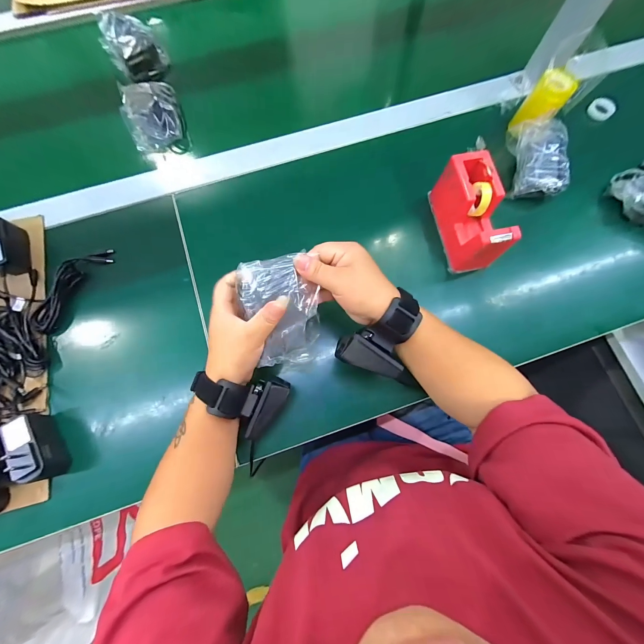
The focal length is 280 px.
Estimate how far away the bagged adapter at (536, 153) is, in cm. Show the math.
Edges: (540, 120), (540, 196)
Real span ≈ 11.2 cm
Apparent span = 196 - 120 = 76 px
Distance = focal length * real span / apparent span = 280 * 11.2 / 76 = 41.3 cm
